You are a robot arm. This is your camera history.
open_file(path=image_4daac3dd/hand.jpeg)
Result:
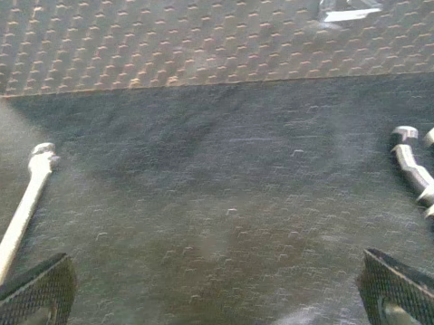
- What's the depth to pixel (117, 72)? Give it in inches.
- About 15.0 inches
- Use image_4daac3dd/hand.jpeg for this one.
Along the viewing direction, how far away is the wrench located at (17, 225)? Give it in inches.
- About 11.8 inches
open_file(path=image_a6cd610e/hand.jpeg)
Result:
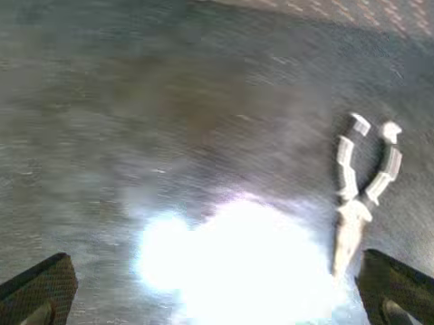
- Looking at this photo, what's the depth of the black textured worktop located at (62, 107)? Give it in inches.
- About 11.6 inches
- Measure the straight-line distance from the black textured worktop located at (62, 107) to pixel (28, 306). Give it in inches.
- About 10.2 inches
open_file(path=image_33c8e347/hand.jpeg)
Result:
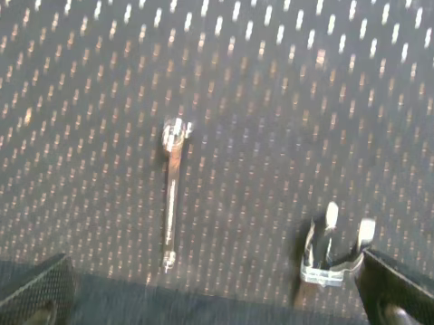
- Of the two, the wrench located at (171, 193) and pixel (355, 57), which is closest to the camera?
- Pixel (355, 57)
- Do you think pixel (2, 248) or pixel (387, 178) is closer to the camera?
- Pixel (387, 178)
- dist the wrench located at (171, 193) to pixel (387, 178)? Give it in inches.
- About 8.4 inches
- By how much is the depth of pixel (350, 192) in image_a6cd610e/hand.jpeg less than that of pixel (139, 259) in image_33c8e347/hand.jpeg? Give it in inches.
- 2.5 inches
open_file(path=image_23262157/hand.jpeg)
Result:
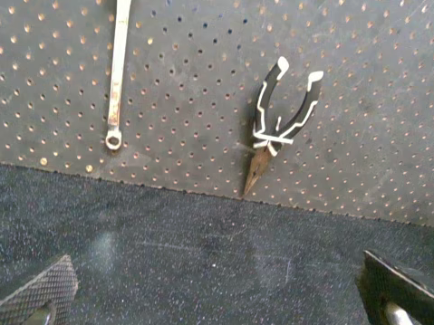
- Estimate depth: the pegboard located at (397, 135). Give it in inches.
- About 14.5 inches
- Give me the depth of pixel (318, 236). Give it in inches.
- About 14.3 inches
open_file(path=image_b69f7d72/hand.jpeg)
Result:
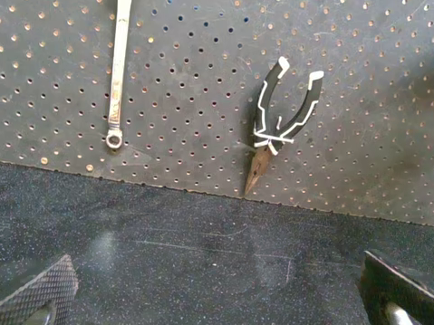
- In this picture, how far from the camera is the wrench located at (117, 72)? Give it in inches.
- About 11.9 inches
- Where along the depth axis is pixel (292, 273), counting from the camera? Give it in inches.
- About 11.9 inches
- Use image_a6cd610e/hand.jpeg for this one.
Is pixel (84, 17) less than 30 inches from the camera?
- Yes
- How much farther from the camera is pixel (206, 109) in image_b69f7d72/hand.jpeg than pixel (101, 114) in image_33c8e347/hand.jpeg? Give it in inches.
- 2.3 inches
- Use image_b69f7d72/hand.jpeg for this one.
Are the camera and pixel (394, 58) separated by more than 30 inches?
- No
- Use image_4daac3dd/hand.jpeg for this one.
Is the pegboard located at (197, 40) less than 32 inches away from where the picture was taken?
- Yes
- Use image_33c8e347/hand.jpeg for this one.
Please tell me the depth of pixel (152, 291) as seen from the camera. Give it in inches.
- About 15.1 inches
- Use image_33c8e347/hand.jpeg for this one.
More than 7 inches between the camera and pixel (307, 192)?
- Yes
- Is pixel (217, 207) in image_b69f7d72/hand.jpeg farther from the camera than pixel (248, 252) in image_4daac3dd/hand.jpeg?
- Yes
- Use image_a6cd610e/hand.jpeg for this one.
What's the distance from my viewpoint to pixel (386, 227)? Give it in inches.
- About 12.2 inches
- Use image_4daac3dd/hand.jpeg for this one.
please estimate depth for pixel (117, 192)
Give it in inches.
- About 12.7 inches
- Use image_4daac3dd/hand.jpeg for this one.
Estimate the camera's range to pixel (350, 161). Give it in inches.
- About 12.5 inches
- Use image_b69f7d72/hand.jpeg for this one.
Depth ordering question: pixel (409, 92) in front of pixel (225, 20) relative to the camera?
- No
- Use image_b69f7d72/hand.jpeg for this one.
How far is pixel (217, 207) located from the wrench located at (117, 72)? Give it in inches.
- About 7.6 inches
